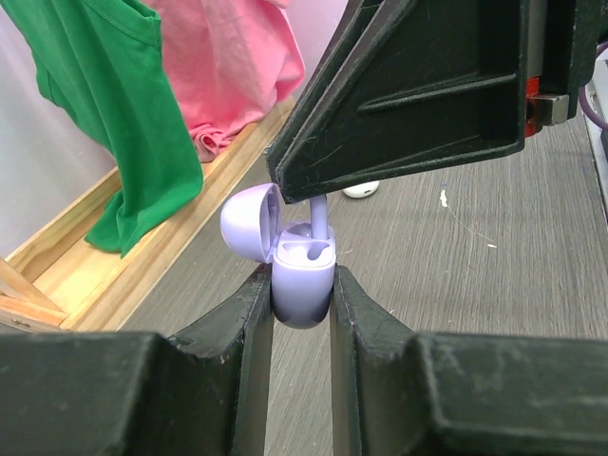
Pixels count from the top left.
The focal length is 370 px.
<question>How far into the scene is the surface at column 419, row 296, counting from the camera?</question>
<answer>345 mm.</answer>
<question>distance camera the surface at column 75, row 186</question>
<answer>628 mm.</answer>
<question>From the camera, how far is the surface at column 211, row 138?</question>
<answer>652 mm.</answer>
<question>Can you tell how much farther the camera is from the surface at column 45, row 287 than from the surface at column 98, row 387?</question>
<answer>487 mm.</answer>
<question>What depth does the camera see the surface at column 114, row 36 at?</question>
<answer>360 mm.</answer>
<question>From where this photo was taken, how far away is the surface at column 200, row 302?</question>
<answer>420 mm.</answer>
